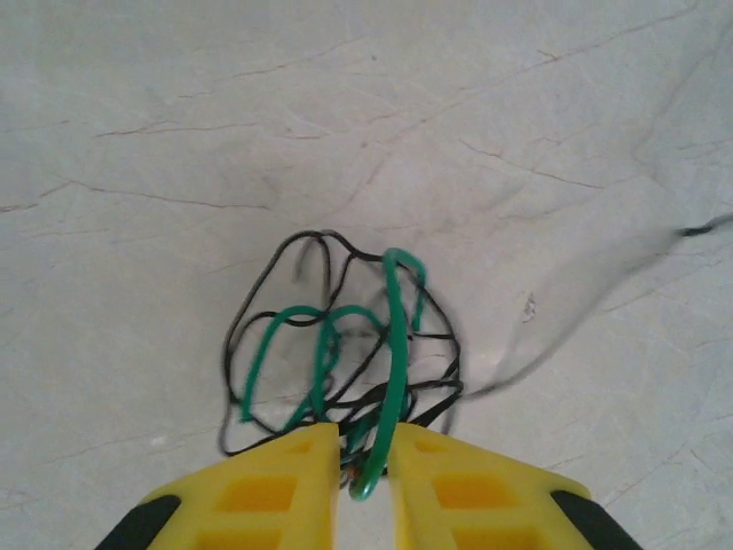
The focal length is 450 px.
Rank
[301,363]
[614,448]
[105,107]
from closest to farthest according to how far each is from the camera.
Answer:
1. [105,107]
2. [301,363]
3. [614,448]

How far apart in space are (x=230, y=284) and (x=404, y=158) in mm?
73

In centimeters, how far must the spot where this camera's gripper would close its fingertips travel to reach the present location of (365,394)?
7.3

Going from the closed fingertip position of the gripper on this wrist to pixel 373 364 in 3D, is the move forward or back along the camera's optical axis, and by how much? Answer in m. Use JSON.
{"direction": "forward", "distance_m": 0.072}

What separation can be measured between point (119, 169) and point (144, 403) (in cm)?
7.7

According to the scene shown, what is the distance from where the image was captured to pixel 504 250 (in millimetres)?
167

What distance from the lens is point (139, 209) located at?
0.141 meters

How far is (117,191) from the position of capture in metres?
0.139

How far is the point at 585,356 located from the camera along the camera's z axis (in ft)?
0.596

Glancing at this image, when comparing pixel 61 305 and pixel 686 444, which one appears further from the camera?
pixel 686 444

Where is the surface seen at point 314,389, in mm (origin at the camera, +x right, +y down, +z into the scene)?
(-16, 39, 157)

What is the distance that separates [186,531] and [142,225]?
0.358 feet

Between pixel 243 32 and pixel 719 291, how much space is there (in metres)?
0.213

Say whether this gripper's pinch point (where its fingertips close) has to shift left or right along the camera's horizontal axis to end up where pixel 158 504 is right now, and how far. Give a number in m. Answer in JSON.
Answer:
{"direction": "left", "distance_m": 0.028}

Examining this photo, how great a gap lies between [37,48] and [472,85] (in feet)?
0.441

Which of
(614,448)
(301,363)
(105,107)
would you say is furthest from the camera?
(614,448)

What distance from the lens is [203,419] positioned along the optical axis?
6.12 inches

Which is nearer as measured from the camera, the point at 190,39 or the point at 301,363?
the point at 190,39

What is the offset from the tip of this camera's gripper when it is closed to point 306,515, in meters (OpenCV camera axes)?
(-0.008, -0.004, -0.034)

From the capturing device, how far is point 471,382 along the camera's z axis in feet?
0.569

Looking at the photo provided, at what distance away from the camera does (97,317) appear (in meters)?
0.143

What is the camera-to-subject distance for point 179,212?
0.143 metres

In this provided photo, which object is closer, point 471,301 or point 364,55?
point 364,55

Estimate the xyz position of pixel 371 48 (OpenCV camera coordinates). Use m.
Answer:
(0.004, -0.074, 0.146)

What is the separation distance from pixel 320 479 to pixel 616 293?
0.159 m

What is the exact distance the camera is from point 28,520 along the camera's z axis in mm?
149

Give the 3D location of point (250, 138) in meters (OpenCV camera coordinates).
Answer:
(-0.035, -0.044, 0.144)
